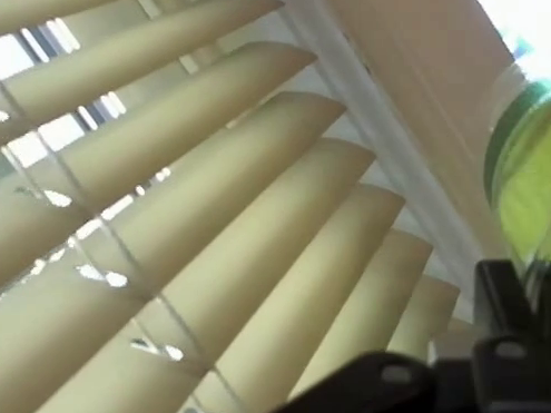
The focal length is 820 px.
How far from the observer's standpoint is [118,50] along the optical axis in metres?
0.21

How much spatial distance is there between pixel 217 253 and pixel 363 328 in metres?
0.06

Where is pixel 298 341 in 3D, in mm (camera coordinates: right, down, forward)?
(6, 35, 210)

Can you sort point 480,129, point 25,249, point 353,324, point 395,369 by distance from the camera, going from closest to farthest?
point 395,369
point 25,249
point 353,324
point 480,129

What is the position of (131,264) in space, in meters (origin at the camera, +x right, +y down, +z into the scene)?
(-0.028, 0.011, 0.167)

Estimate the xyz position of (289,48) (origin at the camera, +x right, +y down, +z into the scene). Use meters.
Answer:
(0.005, -0.053, 0.277)

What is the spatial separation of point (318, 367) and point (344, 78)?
0.12 m

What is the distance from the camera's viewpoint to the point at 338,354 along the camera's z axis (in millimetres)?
227

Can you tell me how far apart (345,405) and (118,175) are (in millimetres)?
92

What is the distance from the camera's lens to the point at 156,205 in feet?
0.64

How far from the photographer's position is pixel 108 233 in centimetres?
16.6

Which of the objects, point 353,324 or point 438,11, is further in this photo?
point 438,11

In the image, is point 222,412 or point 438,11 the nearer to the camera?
point 222,412

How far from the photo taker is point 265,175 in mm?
230

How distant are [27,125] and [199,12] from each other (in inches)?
3.77

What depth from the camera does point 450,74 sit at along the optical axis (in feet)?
1.07

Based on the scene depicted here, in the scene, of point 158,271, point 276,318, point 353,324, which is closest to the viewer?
point 158,271

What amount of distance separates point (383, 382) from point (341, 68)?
0.19 metres

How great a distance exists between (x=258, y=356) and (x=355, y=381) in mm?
83

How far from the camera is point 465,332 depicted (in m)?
0.29

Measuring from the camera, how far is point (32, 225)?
0.536 feet

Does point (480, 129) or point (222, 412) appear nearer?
point (222, 412)

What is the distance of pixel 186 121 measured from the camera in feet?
0.70
